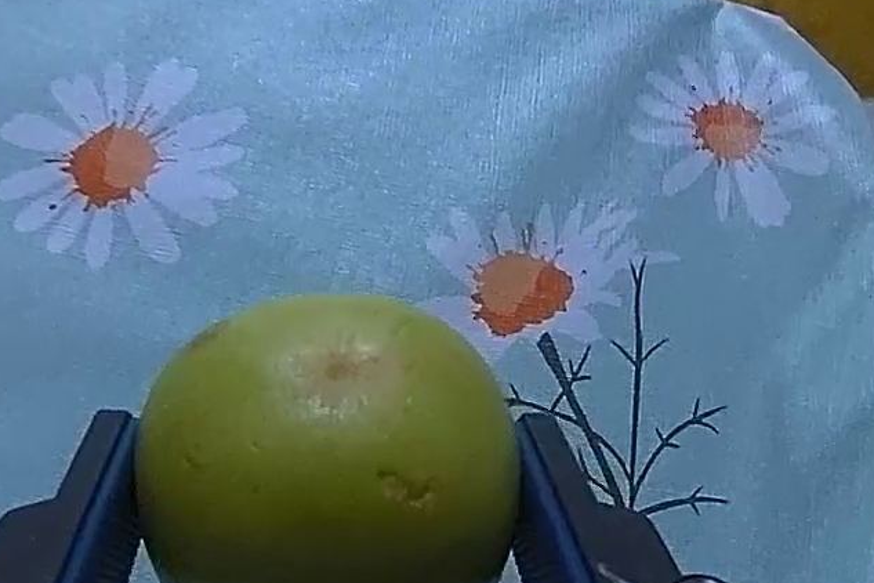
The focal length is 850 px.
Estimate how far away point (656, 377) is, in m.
0.167
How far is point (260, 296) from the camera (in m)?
0.180
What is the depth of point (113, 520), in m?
0.097
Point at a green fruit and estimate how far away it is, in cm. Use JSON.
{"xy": [327, 446], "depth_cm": 9.1}
